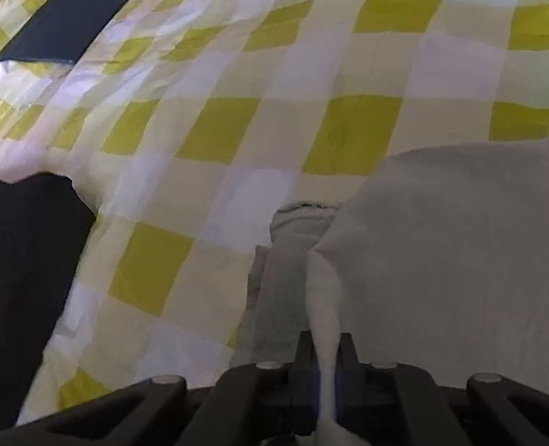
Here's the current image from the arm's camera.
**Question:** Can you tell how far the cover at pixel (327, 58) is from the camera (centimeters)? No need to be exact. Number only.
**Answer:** 32

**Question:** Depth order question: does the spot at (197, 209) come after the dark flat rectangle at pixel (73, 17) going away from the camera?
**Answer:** No

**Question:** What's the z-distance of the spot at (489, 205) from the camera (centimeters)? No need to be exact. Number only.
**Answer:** 16

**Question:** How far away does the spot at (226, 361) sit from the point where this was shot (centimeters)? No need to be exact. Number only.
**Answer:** 25

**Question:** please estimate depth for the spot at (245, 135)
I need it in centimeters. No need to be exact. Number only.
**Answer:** 33

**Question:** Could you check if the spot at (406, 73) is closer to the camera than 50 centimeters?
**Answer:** Yes

